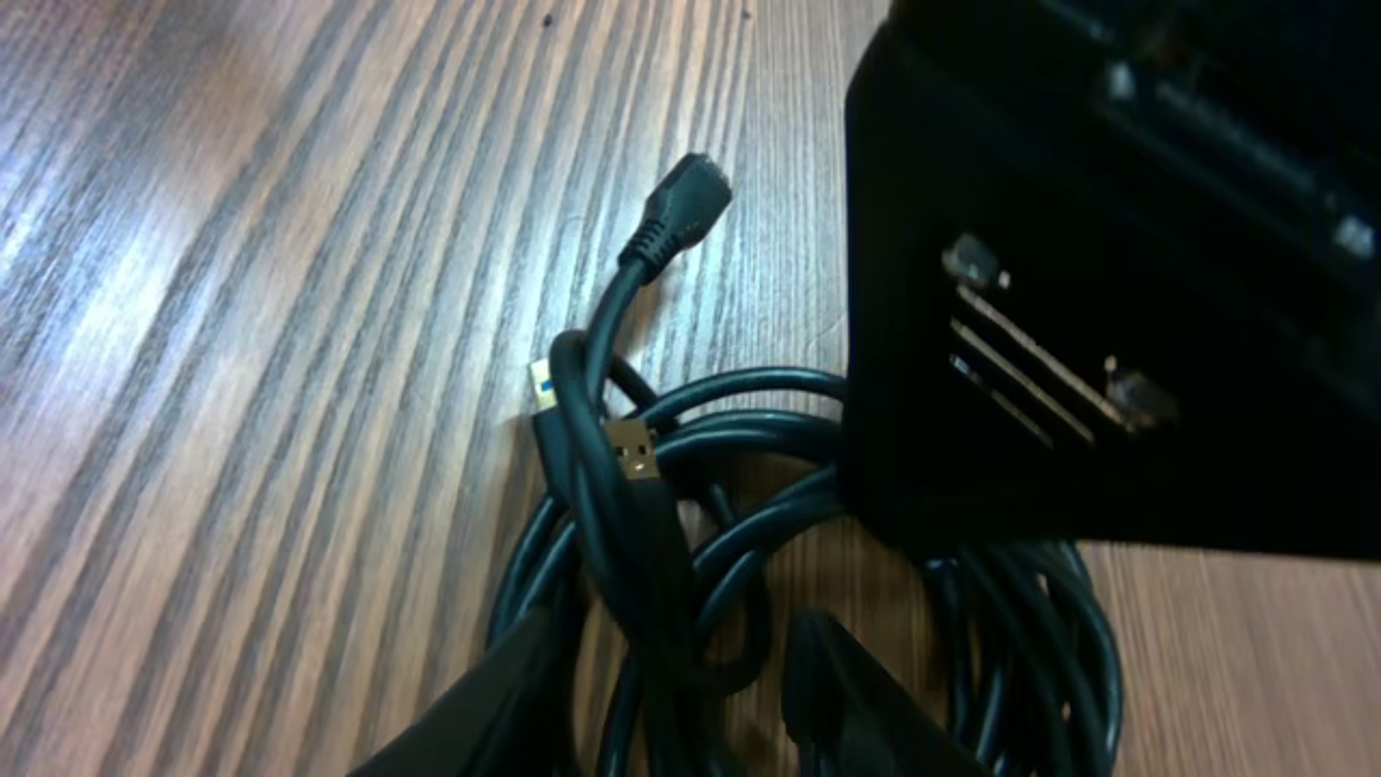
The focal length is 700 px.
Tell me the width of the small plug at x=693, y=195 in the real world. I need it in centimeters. 1.5 cm.
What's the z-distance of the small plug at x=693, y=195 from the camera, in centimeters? 15.7 cm.
